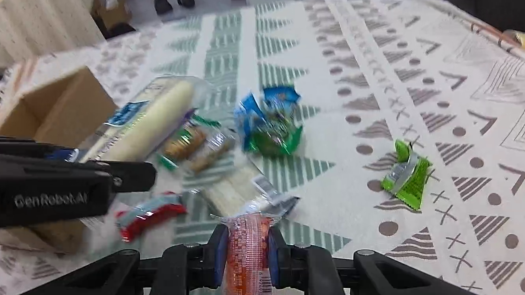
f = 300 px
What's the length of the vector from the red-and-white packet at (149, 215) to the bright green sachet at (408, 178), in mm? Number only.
240
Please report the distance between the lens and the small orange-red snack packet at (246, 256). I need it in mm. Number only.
122
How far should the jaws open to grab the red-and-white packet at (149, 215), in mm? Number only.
26
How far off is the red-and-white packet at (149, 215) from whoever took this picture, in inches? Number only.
10.5
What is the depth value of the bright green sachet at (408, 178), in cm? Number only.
23.3
